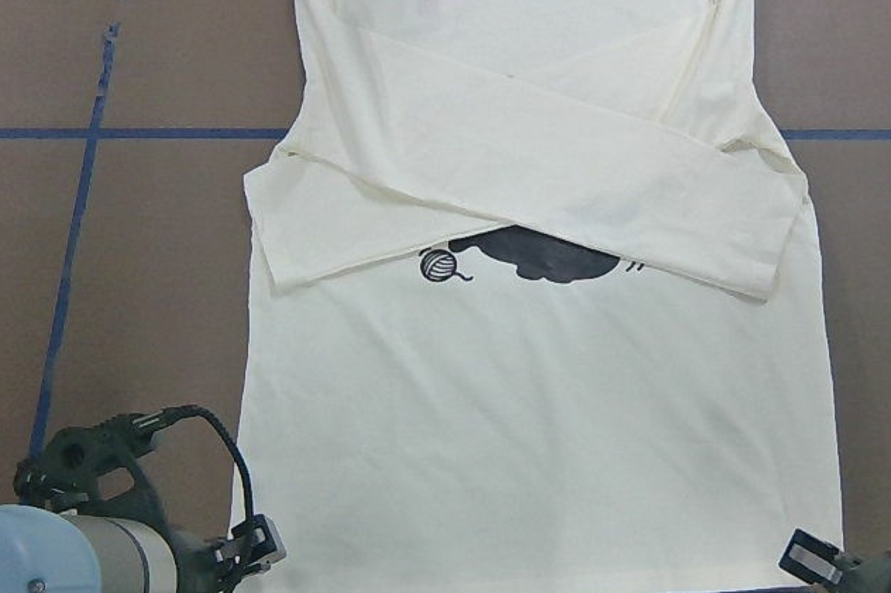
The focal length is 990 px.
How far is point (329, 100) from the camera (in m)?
0.899
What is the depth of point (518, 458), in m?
0.793
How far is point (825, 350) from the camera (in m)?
0.795
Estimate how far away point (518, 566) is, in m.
0.765
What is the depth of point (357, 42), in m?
0.927
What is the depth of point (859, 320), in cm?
84.1
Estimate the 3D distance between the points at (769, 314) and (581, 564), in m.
0.257
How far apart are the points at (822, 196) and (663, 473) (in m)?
0.288
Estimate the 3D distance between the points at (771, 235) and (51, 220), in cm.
63.0
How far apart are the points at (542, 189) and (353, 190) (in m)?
0.168
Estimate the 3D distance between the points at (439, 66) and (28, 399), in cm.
45.0
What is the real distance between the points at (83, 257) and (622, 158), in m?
0.477
